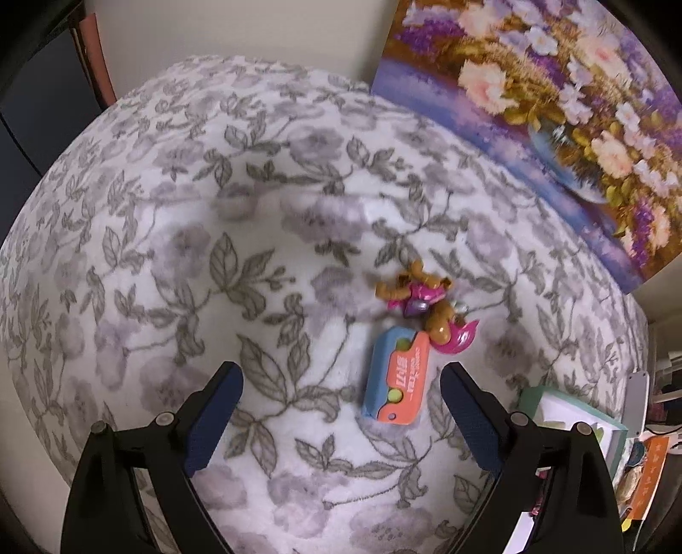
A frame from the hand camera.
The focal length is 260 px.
### Let me check the distance from point (417, 73) to point (363, 144).
(a) 155 mm
(b) 331 mm
(a) 155 mm

### From the camera's point of view, is point (273, 186) more than 340 mm away?
(a) Yes
(b) No
(b) No

### Which of these two is further from the camera: point (355, 201), point (417, 73)?
(a) point (417, 73)
(b) point (355, 201)
(a) point (417, 73)

### Looking at this photo, what's the depth of point (363, 144)?
(a) 95 mm
(b) 159 mm
(c) 448 mm
(d) 267 mm
(d) 267 mm

### How far does point (365, 483) lie from the point of view of this shot?
(a) 161 mm
(b) 79 mm
(c) 19 mm
(d) 38 mm
(a) 161 mm

### What's the depth of point (380, 135) in this frame?
(a) 157 mm
(b) 276 mm
(b) 276 mm

### Would point (427, 109) be more than 640 mm from the camera in this shot?
(a) Yes
(b) No
(b) No

